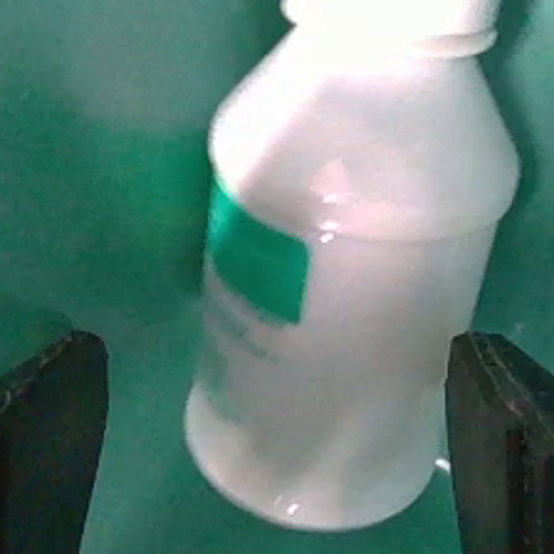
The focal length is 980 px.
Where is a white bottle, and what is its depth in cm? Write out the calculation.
Location: (362, 152)
Edges: (212, 155), (492, 235)
Apparent size = sqrt((492 - 212)**2 + (235 - 155)**2) = 291 px
True size ~ 4.1 cm
Distance from the camera = focal length * true size / apparent size = 980 * 4.1 / 291 = 13.8 cm
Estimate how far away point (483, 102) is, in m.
0.14
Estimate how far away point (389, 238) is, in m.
0.13
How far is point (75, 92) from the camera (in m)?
0.12
